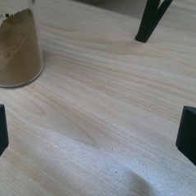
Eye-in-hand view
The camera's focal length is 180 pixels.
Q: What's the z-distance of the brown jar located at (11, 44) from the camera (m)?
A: 0.120 m
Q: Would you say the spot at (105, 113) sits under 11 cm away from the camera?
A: No
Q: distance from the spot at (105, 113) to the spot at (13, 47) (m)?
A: 0.085 m
